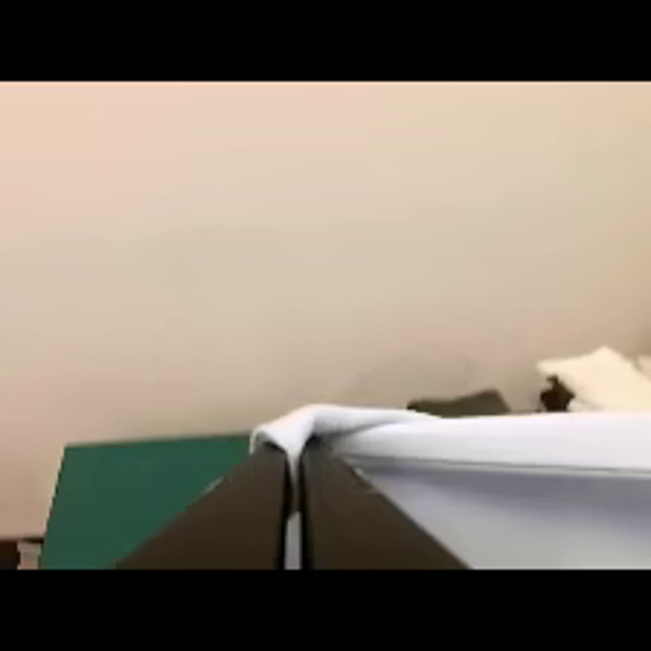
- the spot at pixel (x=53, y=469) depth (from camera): 1124mm
